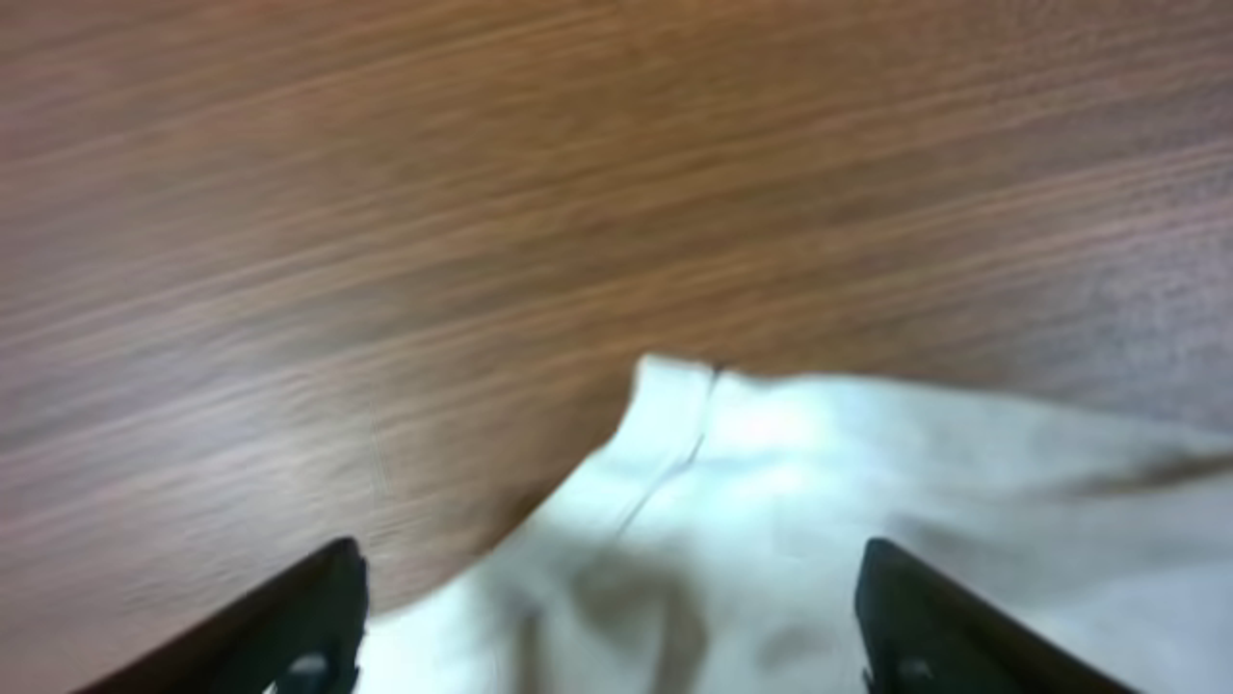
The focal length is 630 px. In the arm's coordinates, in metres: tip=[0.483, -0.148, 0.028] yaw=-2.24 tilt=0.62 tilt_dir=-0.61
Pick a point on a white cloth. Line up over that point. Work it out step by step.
White cloth: pixel (665, 585)
Where the gripper would land: (620, 539)
Offset right in the image: about 0.009 m
Offset up in the image: about -0.010 m
Image right, in the arm's axes = (cos(yaw), sin(yaw)) = (cos(-2.24), sin(-2.24)) = (-0.620, -0.784)
Image up, in the arm's axes = (-sin(yaw), cos(yaw)) = (0.784, -0.620)
Move = offset right * image right + offset up * image up = 0.009 * (-0.620, -0.784) + (-0.010) * (0.784, -0.620) = (-0.013, -0.001) m
Target = tip + move = (0.483, -0.148) + (-0.013, -0.001) = (0.470, -0.149) m
Distance to move = sqrt((-0.013)^2 + (-0.001)^2) = 0.013 m
Lined up before moving (within 0.02 m)? 0.013 < 0.02, so yes
